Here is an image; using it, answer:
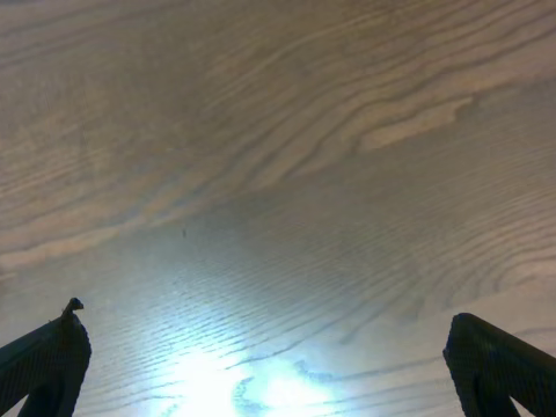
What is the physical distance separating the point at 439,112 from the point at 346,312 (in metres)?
0.22

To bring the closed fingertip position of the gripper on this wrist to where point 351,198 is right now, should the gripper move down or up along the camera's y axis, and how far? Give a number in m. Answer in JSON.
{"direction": "up", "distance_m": 0.044}

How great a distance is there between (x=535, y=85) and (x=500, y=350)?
15.33 inches

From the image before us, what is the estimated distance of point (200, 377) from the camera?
0.39m

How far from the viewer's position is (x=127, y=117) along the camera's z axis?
1.185 ft

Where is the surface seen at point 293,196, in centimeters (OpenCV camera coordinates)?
(1.5, -1.2, 37.5)

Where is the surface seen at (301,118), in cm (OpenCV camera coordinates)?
(2.3, -8.8, 36.8)

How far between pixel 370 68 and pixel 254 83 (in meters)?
0.11

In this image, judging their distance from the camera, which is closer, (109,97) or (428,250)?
(109,97)

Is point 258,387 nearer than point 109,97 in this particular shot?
No

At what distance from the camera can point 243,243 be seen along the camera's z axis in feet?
1.24

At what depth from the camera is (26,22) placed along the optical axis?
13.72 inches

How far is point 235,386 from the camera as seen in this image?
0.39m

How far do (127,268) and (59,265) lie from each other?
0.230ft

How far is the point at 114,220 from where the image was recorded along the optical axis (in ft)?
1.22

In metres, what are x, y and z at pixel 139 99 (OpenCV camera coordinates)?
(-0.135, -0.107, 0.360)

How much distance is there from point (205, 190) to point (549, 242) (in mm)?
351

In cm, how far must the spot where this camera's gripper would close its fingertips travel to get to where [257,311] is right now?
29.9

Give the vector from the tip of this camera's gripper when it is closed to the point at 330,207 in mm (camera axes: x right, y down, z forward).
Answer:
(56, -35, 282)

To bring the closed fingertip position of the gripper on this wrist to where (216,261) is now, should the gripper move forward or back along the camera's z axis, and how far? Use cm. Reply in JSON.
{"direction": "forward", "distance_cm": 28.3}

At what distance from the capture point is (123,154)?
36.5 cm

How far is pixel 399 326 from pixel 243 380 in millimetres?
171

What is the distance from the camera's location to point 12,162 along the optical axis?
0.36 meters

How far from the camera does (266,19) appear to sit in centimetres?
35.7
